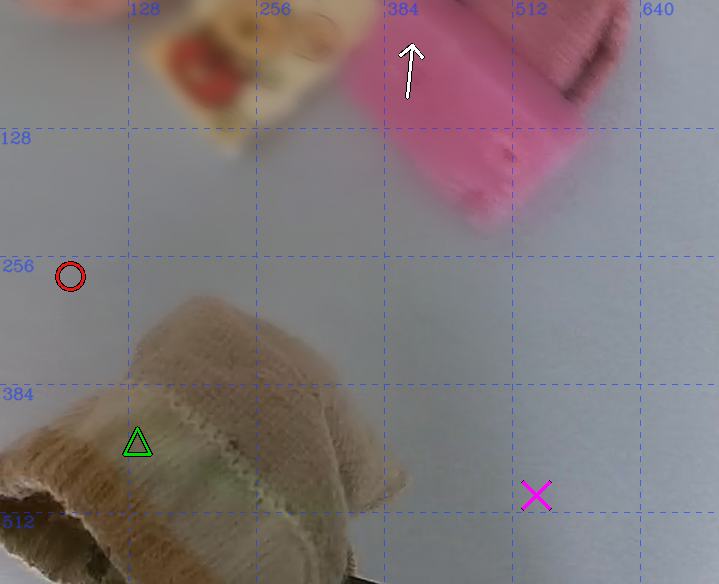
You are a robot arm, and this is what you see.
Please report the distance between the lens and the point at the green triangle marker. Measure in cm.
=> 7.9
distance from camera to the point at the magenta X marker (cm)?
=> 19.3
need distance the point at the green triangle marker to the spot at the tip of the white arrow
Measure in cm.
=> 12.6
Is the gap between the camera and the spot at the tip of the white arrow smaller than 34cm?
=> Yep
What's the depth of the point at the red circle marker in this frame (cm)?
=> 21.1
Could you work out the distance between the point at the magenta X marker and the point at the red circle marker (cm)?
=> 17.6
